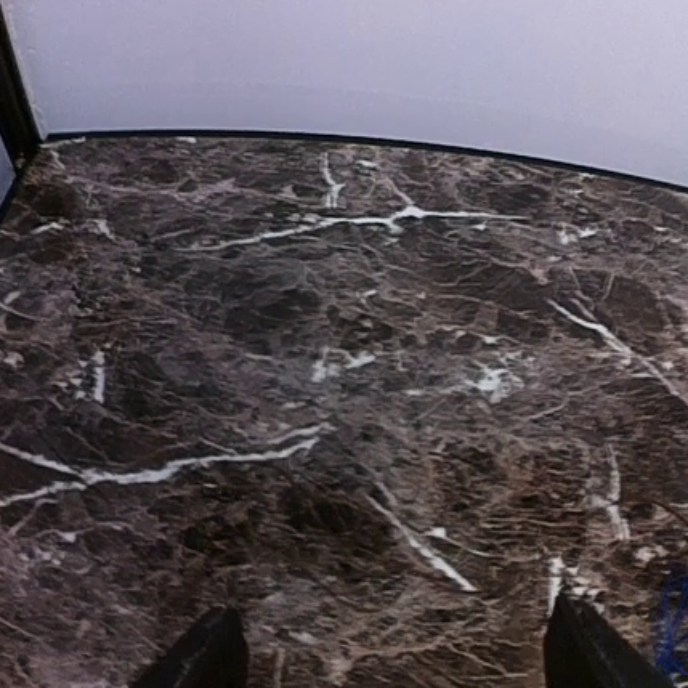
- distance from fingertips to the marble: 0.262 meters.
